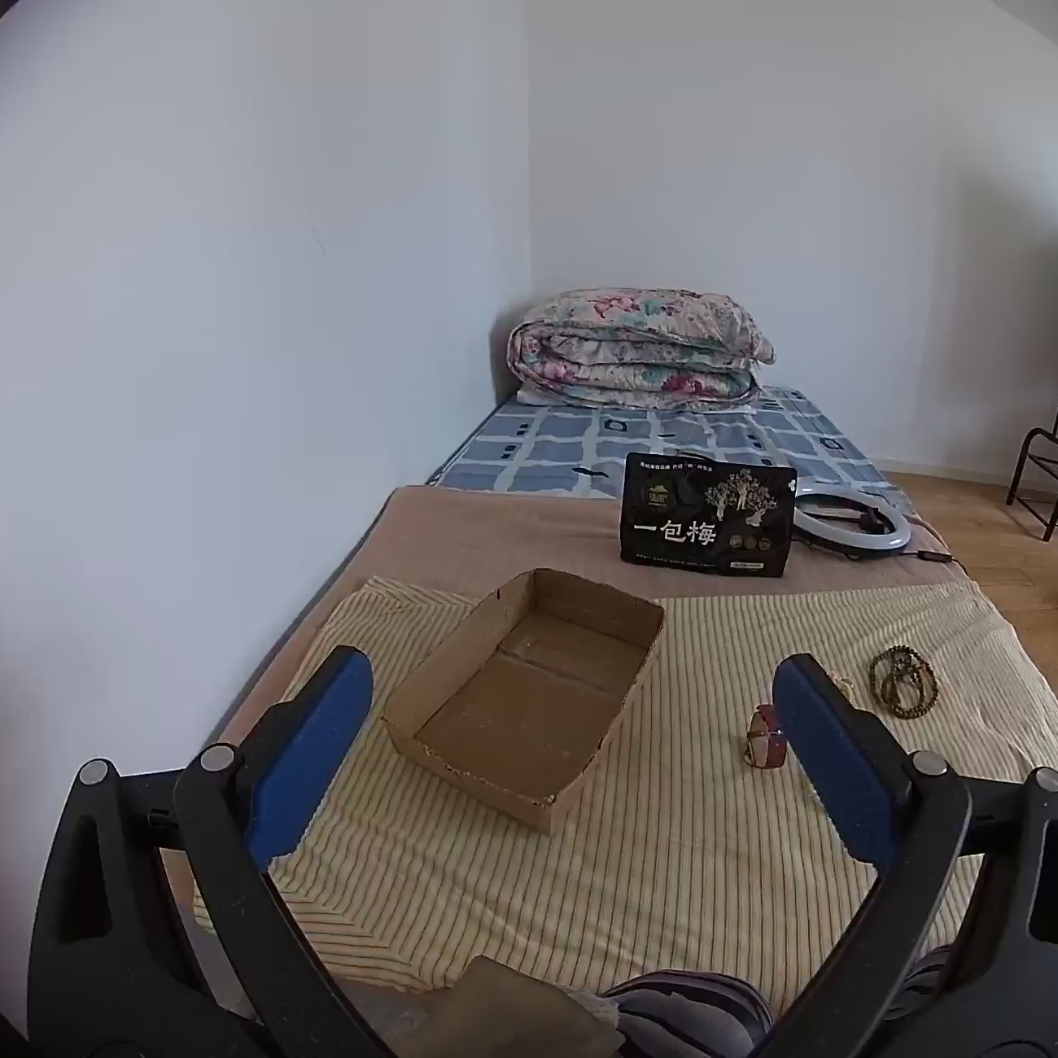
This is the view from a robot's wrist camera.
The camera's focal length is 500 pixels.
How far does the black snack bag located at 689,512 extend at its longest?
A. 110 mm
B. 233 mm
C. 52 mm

B.

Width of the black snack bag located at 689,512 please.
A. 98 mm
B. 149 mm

B.

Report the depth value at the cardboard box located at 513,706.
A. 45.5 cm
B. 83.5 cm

A.

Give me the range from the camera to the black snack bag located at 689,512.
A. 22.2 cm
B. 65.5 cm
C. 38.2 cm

B.

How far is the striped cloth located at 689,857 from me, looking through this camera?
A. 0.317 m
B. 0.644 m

A.

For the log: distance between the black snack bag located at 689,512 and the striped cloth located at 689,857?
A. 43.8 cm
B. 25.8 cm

A.

